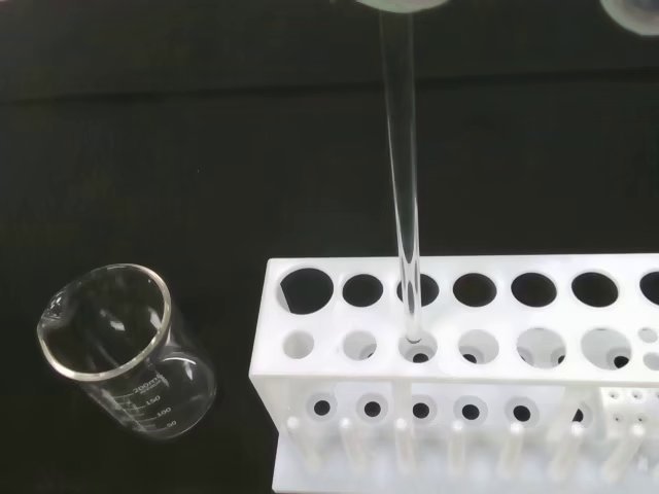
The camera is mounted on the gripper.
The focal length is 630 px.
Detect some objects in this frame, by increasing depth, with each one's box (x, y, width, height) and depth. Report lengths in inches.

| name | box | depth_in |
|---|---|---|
| white test tube rack | [250, 254, 409, 240] | 11.4 |
| clear glass beaker | [37, 264, 179, 175] | 14.6 |

